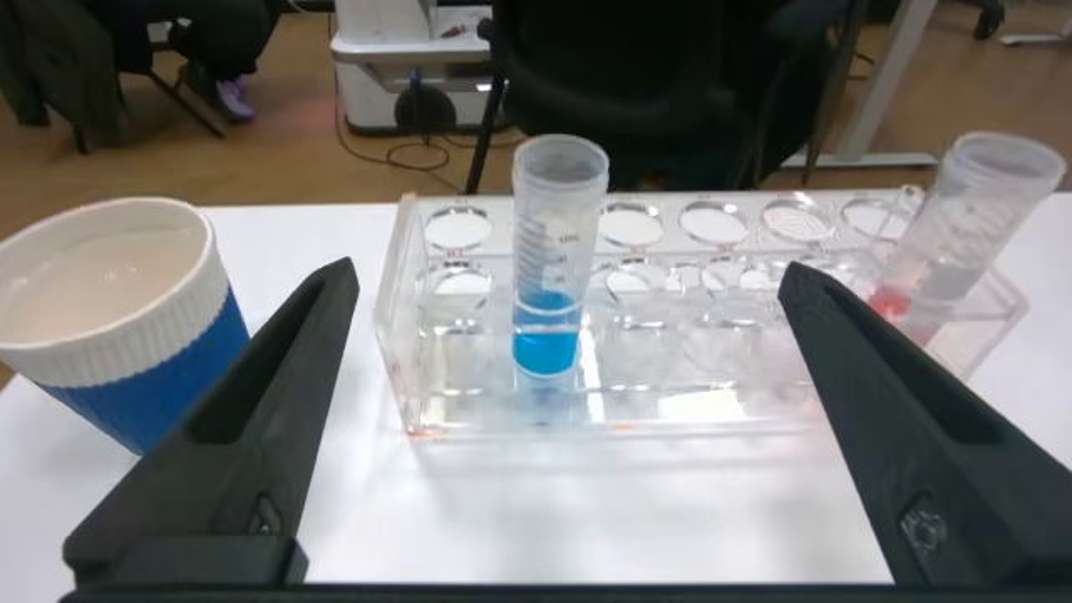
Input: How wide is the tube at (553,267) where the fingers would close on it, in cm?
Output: 2.7 cm
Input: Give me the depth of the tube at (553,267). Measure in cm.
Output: 18.0 cm
